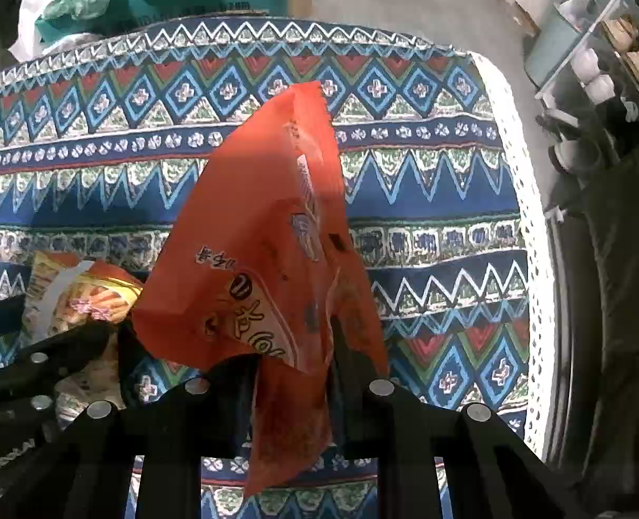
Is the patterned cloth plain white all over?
No, it is mostly blue with zigzag and diamond patterns.
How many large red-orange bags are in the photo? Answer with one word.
One
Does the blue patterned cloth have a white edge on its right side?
Yes, a white trim runs along the right side of the cloth.
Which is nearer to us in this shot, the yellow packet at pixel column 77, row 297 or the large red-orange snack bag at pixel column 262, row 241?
the large red-orange snack bag
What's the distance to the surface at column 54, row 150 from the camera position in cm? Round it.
~18 cm
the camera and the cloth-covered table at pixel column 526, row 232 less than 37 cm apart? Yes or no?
yes
